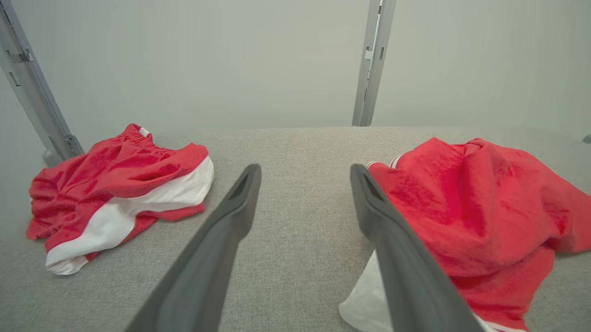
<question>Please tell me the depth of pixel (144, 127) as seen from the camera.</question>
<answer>736 millimetres</answer>
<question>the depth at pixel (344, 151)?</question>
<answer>379 millimetres</answer>
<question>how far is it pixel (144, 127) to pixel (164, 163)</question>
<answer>620 millimetres</answer>
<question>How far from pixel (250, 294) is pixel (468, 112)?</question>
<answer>968 millimetres</answer>
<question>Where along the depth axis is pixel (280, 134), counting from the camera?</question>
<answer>438 millimetres</answer>
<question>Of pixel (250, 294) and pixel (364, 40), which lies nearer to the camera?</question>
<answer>pixel (250, 294)</answer>
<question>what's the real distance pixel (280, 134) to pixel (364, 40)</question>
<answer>449 millimetres</answer>
